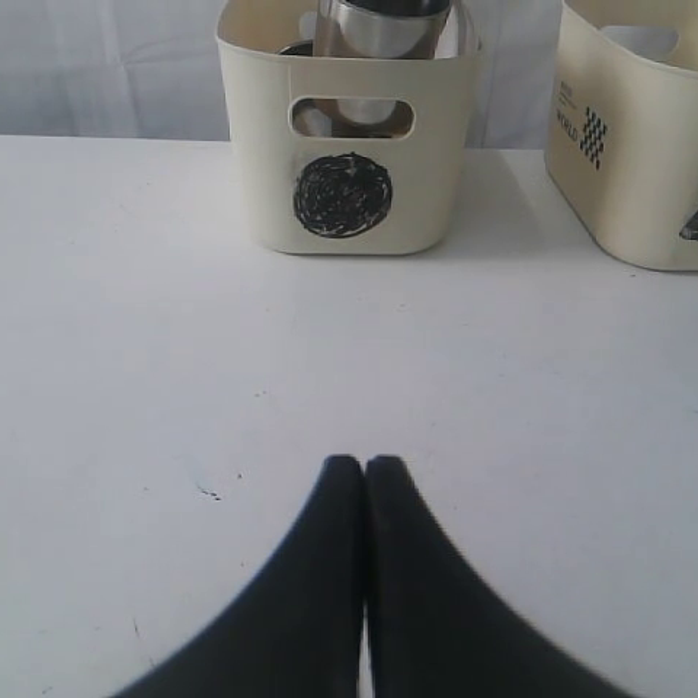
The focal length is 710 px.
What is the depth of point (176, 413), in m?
0.375
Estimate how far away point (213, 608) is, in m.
0.283
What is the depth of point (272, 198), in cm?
48.5
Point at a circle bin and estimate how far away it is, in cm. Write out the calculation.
Location: (322, 195)
Endpoints: (230, 127), (467, 127)
Span in pixels = 467 − 230 = 237 px
Real span ≈ 15.5 cm
Distance = focal length × real span / span in pixels = 710 × 15.5 / 237 = 46.4 cm
